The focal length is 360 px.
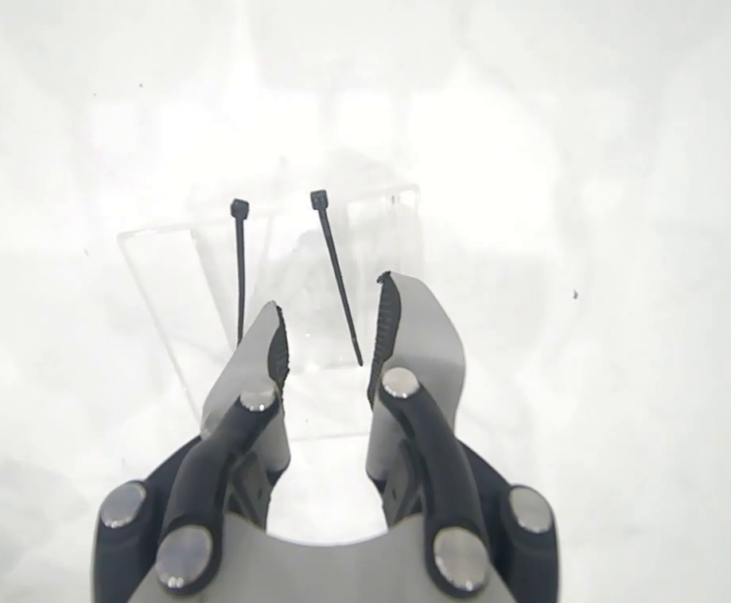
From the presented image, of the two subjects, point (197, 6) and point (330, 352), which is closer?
point (197, 6)

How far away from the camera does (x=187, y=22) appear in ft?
0.36

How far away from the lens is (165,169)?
0.13 metres

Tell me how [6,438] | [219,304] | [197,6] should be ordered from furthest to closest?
1. [6,438]
2. [219,304]
3. [197,6]

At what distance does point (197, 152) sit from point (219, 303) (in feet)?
0.21

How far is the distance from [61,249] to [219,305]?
6.7 cm

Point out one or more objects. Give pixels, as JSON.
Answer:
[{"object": "clear plastic stand", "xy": [406, 208]}]

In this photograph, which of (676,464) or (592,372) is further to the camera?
(676,464)

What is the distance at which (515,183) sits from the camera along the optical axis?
0.446 feet

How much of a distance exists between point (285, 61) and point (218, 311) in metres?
0.10

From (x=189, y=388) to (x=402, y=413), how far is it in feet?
0.48

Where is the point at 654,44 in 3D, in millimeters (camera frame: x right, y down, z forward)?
(91, -82, 117)

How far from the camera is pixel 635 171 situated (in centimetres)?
13.4

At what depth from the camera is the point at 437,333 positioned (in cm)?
9.9

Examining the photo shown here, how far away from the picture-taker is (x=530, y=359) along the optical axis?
0.561 feet

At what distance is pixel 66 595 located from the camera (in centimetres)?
27.6

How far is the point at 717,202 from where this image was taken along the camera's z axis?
5.46 inches

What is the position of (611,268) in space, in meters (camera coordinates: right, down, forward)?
(0.101, -0.014, 0.150)
